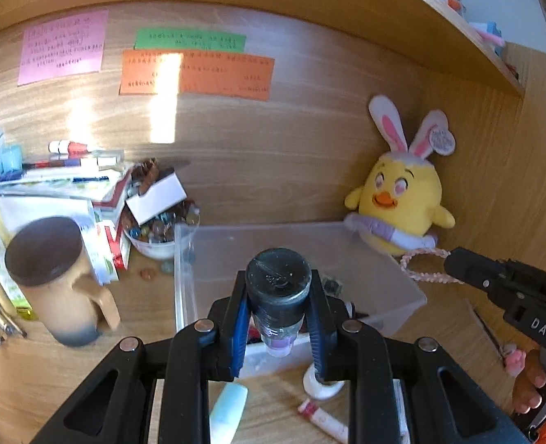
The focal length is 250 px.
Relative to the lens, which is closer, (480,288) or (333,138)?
(480,288)

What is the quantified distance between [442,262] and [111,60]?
62.9 centimetres

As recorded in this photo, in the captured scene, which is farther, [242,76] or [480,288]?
[242,76]

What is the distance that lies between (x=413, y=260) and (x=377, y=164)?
196 mm

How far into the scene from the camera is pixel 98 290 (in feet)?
0.544

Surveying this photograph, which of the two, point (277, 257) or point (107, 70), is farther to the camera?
point (107, 70)

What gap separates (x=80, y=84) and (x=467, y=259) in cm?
45.7

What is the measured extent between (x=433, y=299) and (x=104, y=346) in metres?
0.469

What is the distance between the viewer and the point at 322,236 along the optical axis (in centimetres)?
34.9

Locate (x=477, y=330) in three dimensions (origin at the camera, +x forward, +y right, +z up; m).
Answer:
(0.283, 0.337, -0.183)

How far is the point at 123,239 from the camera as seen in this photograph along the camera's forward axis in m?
0.284

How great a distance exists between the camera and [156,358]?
0.219 feet

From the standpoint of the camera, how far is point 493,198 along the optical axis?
293 mm

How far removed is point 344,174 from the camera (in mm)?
458

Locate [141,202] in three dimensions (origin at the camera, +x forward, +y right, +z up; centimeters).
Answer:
(27.4, -15.9, 2.3)

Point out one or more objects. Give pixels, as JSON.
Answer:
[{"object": "clear plastic bin", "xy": [386, 274]}]

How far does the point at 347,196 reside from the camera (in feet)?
1.566

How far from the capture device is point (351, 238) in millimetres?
370
